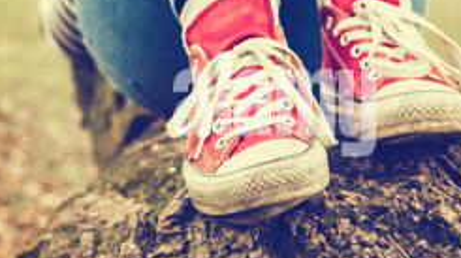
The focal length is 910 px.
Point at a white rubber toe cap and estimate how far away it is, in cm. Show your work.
Position in the image: (262, 155)
Edges: (219, 168), (305, 144)
Size in pixels = √((305 - 219)² + (168 - 144)²) = 89 px
Real size ≈ 6.2 cm
Depth = focal length × real size / size in pixels = 910 × 6.2 / 89 = 63.4 cm
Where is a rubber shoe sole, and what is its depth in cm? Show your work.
Position in the image: (258, 187)
Edges: (192, 200), (328, 172)
Size in pixels = √((328 - 192)² + (200 - 172)²) = 139 px
Real size ≈ 9.4 cm
Depth = focal length × real size / size in pixels = 910 × 9.4 / 139 = 61.5 cm
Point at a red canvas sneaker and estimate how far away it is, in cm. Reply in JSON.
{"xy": [249, 113], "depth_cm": 65.8}
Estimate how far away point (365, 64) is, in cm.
70.7
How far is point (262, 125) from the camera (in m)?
0.65
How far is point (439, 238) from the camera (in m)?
0.67
